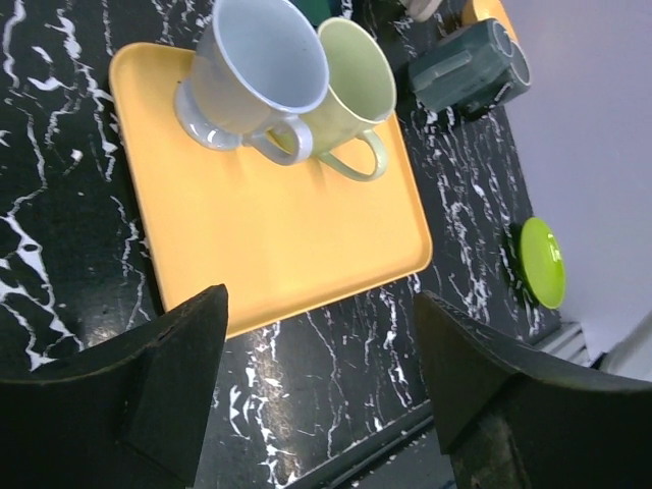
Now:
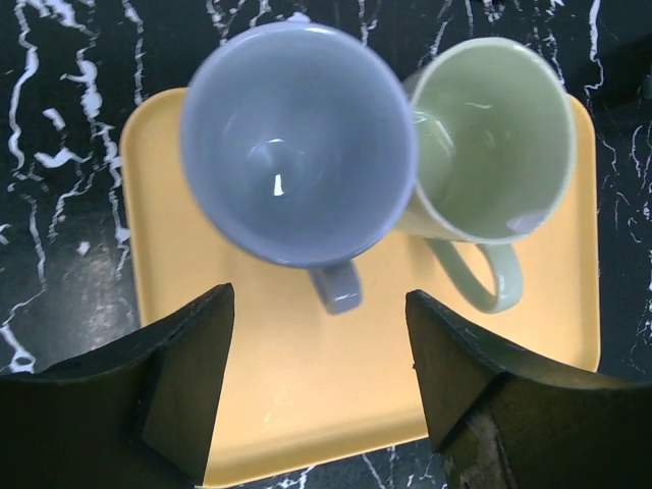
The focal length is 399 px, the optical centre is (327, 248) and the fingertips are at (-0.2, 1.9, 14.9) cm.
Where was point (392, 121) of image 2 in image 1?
[311, 49]
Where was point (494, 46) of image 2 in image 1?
[347, 23]
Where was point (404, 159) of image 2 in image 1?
[322, 71]
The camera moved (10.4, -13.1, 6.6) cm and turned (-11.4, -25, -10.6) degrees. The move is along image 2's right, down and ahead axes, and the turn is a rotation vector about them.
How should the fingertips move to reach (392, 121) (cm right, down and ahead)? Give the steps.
Same point in image 1: (311, 49)
Lens distortion: small
With the camera's turn undone = (311, 49) rotated by (11.4, 25, 10.6) degrees = (563, -76)
Disparity in y = -76 - 121 = -197 px
Pixels from centre = -76 - 248 = -324 px
Depth = (focal length * move down - pixels from centre * move ahead) / disparity = (399 * (-13.1) - (-324) * 6.6) / (-197) = (-5226.9 - (-2138.4)) / (-197) = -3088.5 / (-197) = 15.7 cm
Right of the camera = (x - centre x) * depth / focal length = (392 - 327) * 15.7 / 399 = 2.6 cm
Down from the camera = (y - centre y) * depth / focal length = (121 - 248) * 15.7 / 399 = -5.0 cm
From the fingertips = (right, down, depth) - fingertips = (2.6, -5.0, 15.7) - (-0.2, 1.9, 14.9) = (2.8, -6.9, 0.8) cm
Between the fingers? no
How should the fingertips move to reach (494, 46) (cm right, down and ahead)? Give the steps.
Same point in image 1: (347, 23)
Lens distortion: small
With the camera's turn undone = (347, 23) rotated by (11.4, 25, 10.6) degrees = (628, -122)
Disparity in y = -122 - 46 = -168 px
Pixels from centre = -122 - 248 = -370 px
Depth = (focal length * move down - pixels from centre * move ahead) / disparity = (399 * (-13.1) - (-370) * 6.6) / (-168) = (-5226.9 - (-2442)) / (-168) = -2784.9 / (-168) = 16.6 cm
Right of the camera ≈ 7.1 cm
Down from the camera ≈ -8.5 cm
From the fingertips = (right, down, depth) - fingertips = (7.1, -8.5, 16.6) - (-0.2, 1.9, 14.9) = (7.3, -10.4, 1.7) cm
Between the fingers? no
